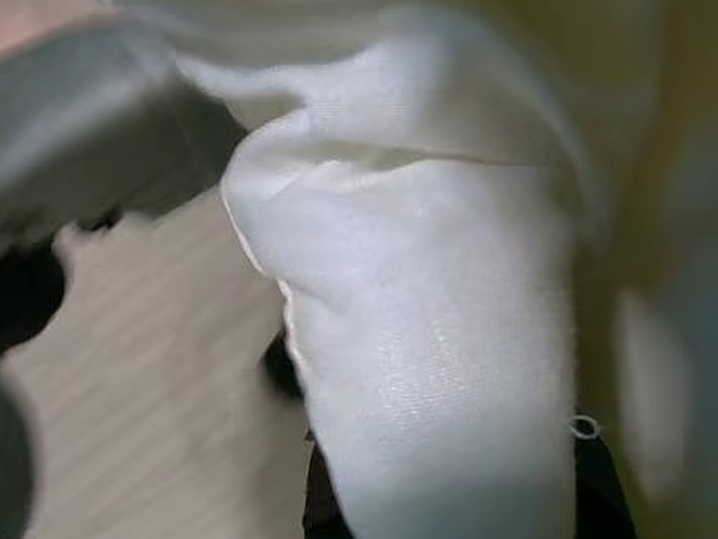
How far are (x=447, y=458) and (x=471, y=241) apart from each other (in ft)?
0.069

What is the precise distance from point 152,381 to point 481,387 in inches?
30.86

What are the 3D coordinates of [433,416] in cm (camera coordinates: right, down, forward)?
(0.7, 1.4, 6.2)

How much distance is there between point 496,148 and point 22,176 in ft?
0.773

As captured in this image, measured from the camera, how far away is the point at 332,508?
0.065m

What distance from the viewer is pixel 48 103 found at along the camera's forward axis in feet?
0.828

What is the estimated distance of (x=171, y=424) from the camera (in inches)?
29.88

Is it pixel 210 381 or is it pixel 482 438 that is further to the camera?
pixel 210 381

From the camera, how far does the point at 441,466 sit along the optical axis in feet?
0.201

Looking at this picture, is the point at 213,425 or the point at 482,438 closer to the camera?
the point at 482,438

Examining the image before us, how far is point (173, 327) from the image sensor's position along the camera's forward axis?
31.55 inches

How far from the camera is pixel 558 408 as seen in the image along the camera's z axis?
0.060 meters

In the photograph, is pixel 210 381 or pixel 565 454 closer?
pixel 565 454

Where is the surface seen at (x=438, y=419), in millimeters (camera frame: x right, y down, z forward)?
(8, 14, 62)

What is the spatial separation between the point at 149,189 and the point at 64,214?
0.120 ft

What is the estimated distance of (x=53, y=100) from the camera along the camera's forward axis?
0.830 feet

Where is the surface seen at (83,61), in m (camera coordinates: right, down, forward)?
(-0.112, -0.085, 0.259)

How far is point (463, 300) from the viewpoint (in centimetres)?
6.3

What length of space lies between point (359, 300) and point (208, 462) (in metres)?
0.706

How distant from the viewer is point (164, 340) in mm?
801
